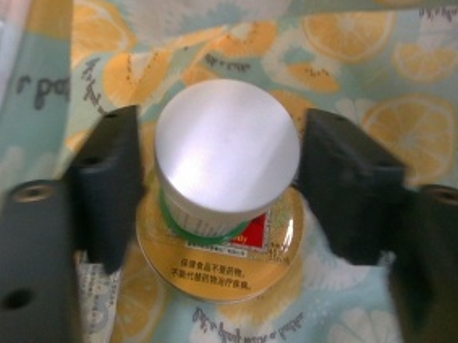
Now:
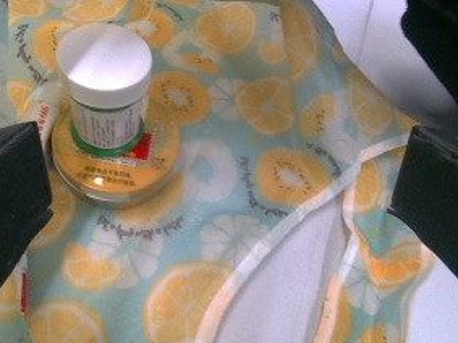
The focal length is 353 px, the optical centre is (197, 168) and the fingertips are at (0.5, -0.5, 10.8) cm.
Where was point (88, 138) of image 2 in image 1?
[187, 227]
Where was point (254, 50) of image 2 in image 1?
[388, 58]
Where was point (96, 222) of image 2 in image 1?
[191, 318]
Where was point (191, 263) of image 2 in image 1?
out of view
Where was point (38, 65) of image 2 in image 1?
[108, 104]
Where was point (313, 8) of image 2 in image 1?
out of view
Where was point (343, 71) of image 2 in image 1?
out of view
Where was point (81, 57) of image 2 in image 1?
[184, 140]
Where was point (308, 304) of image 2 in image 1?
out of view
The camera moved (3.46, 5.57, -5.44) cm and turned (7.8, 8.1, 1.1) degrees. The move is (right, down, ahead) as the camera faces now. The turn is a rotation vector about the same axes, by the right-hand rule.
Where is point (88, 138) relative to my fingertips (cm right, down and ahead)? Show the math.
Same point in image 1: (187, 227)
Lens distortion: small
Corrected for the turn = (187, 227) rotated by (-7.8, -8.1, -1.1) degrees = (137, 280)
Shift in y = 280 - 138 = 142 px
Pixels from centre = 280 - 168 = 112 px
Depth = (focal length * move down - pixels from centre * move ahead) / shift = (353 * 5.57 - 112 * (-5.44)) / 142 = (1966.21 - (-609.28)) / 142 = 2575.49 / 142 = 18.1 cm
Right of the camera = (x - centre x) * depth / focal length = (88 - 197) * 18.1 / 353 = -5.6 cm
Down from the camera = (y - centre y) * depth / focal length = (138 - 168) * 18.1 / 353 = -1.5 cm
Offset = (right, down, depth) - fingertips = (-5.6, -1.5, 18.1) - (0.5, -0.5, 10.8) = (-6.1, -1.0, 7.3) cm
Would closing now pinch that exact spot? no
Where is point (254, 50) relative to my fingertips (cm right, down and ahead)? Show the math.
Same point in image 1: (388, 58)
Lens distortion: small
Corrected for the turn = (388, 58) rotated by (-7.8, -8.1, -1.1) degrees = (321, 111)
Shift in x = 321 - 254 = 67 px
Pixels from centre = 321 - 197 = 124 px
Depth = (focal length * move right - pixels from centre * move ahead) / shift = (353 * 3.46 - 124 * (-5.44)) / 67 = (1221.38 - (-674.56)) / 67 = 1895.94 / 67 = 28.3 cm
Right of the camera = (x - centre x) * depth / focal length = (254 - 197) * 28.3 / 353 = 4.6 cm
Down from the camera = (y - centre y) * depth / focal length = (50 - 168) * 28.3 / 353 = -9.5 cm
Offset = (right, down, depth) - fingertips = (4.6, -9.5, 28.3) - (0.5, -0.5, 10.8) = (4.1, -9.0, 17.5) cm
Would closing now pinch that exact spot? no
